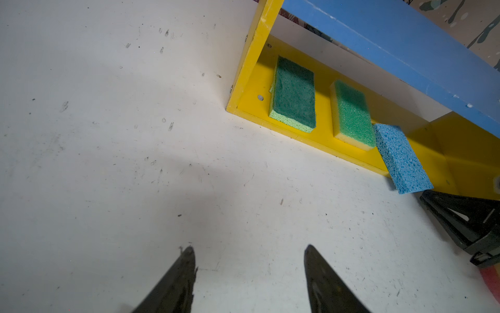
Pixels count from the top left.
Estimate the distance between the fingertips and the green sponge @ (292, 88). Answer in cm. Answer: 23.3 centimeters
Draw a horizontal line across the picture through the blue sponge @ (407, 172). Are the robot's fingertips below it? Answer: yes
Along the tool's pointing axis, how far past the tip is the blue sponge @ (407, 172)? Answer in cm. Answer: 18.8 centimeters
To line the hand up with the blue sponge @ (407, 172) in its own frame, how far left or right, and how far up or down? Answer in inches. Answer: 10.5 inches right / 2.9 inches down
